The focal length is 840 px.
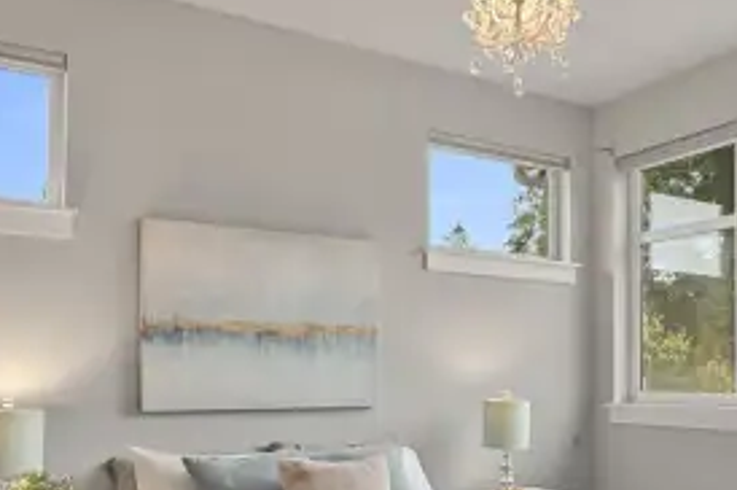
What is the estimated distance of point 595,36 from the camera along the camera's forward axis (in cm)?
383

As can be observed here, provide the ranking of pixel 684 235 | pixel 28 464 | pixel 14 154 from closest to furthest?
1. pixel 28 464
2. pixel 14 154
3. pixel 684 235

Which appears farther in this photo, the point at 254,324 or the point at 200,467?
the point at 254,324

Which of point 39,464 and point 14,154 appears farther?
point 14,154

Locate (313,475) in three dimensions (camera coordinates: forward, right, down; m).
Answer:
(2.99, -0.19, 0.82)

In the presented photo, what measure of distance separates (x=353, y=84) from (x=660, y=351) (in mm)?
2078

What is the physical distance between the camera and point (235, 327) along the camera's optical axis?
12.1 feet

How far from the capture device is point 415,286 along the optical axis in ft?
13.6

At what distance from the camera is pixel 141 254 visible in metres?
3.58

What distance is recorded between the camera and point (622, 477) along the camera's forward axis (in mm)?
4307

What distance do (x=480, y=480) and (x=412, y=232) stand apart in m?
1.30

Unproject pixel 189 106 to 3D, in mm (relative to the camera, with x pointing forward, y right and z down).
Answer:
(3770, -712, -552)

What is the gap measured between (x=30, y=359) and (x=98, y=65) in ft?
3.84

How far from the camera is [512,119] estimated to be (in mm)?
4559

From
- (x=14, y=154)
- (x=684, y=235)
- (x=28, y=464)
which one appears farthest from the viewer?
(x=684, y=235)

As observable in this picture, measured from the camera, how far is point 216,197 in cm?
378

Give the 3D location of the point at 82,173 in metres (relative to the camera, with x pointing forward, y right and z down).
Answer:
(3.55, -1.08, -0.25)

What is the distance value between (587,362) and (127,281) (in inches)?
97.6

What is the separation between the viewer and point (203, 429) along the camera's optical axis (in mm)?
3601

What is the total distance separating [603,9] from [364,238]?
1.46m

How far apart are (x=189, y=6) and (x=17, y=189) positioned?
1.02 m

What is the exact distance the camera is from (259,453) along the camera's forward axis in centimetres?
349

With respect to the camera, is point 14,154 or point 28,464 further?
point 14,154
